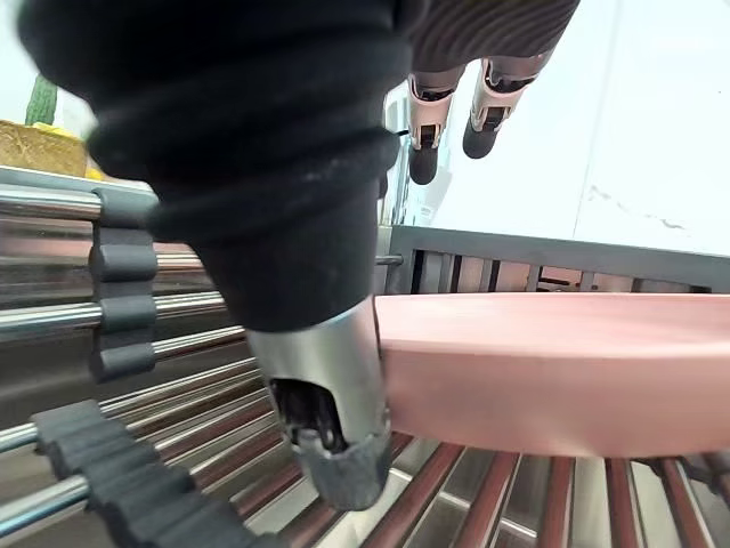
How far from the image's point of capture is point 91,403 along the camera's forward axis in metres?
0.085

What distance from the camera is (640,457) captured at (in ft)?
0.208

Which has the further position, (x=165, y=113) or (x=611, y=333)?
(x=611, y=333)

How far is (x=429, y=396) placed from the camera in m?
0.066

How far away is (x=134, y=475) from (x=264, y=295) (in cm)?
4.2

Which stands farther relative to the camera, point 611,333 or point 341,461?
point 611,333

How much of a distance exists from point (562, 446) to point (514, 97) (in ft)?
0.440

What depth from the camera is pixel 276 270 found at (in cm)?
5.0

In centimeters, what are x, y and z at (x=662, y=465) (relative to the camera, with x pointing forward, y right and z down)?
(6.9, 6.2, 3.6)

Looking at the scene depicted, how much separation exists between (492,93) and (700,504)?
0.139m

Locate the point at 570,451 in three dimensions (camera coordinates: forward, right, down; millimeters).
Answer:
(61, 38, 29)

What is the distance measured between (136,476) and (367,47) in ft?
0.256

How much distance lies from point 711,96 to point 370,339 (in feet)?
1.481

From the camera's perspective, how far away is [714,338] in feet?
0.275

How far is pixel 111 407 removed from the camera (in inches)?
4.25

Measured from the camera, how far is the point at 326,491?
6.2 centimetres

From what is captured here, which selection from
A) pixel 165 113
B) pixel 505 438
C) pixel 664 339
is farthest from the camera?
pixel 664 339

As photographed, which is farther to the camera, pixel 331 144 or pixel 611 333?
pixel 611 333

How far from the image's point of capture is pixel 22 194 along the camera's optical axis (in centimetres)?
9.1

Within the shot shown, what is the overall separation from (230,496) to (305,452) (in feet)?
0.081

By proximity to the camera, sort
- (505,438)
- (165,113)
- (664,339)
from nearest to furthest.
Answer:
1. (165,113)
2. (505,438)
3. (664,339)

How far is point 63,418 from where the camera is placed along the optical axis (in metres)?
0.077

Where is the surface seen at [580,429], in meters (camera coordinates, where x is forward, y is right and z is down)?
(0.058, 0.038, 0.024)
